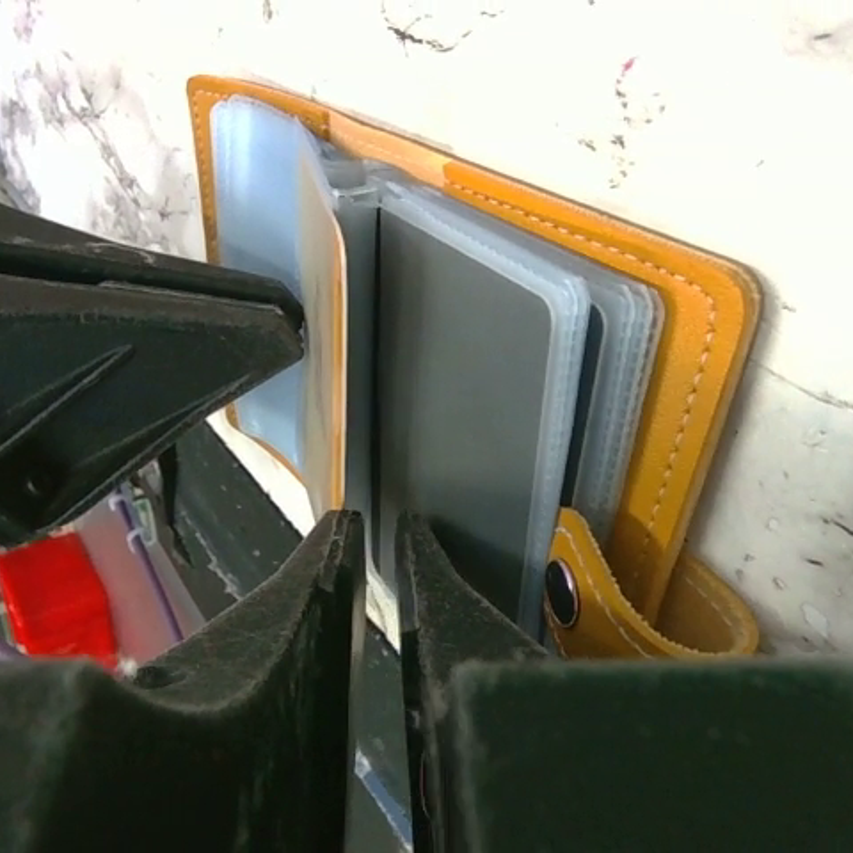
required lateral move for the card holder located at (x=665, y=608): right
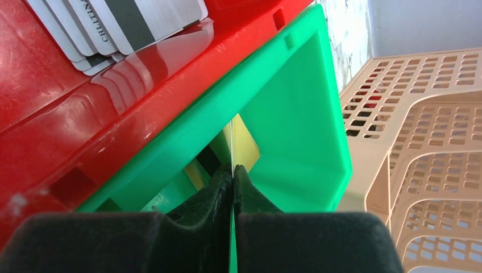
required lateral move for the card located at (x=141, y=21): left
